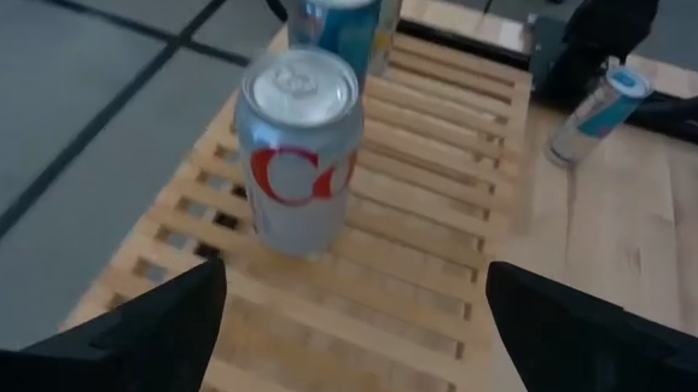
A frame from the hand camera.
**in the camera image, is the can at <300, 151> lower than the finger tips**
no

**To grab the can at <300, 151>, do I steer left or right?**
left

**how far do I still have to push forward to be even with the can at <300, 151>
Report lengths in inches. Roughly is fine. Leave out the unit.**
3

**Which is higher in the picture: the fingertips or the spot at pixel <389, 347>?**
the fingertips

